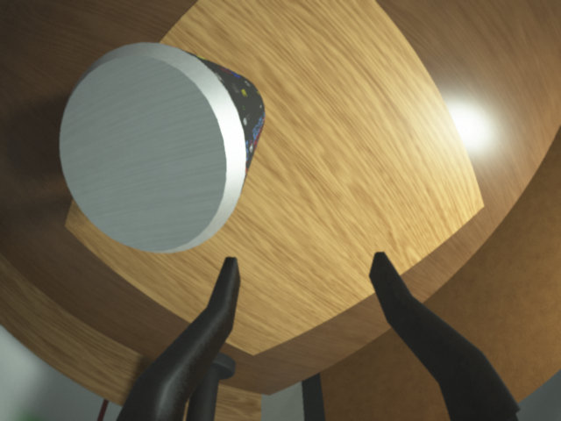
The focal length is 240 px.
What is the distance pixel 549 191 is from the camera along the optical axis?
0.808 feet

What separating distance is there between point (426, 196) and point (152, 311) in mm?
357

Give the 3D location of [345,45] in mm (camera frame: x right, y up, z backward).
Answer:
(47, 119, -138)

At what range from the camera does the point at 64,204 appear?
19.3 cm

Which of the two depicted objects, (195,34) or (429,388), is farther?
(429,388)

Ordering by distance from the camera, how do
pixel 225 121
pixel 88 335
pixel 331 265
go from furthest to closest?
pixel 88 335, pixel 331 265, pixel 225 121

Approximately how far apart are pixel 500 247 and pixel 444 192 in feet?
1.03

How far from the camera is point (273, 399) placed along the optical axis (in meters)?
2.09

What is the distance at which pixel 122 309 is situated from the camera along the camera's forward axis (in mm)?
275

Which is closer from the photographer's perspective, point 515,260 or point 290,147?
point 290,147

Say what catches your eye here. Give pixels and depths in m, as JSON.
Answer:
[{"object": "can", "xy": [159, 145], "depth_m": 0.053}]

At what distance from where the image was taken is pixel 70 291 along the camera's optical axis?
0.874ft

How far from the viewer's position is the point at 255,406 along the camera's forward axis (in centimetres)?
43.4

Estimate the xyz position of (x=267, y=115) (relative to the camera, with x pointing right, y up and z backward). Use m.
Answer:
(-0.009, 0.069, -0.163)

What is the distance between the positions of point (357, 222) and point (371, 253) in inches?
1.69

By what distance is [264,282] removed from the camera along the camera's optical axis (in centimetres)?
24.1

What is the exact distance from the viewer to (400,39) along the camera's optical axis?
0.13 meters

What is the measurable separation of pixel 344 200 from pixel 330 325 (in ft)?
0.60
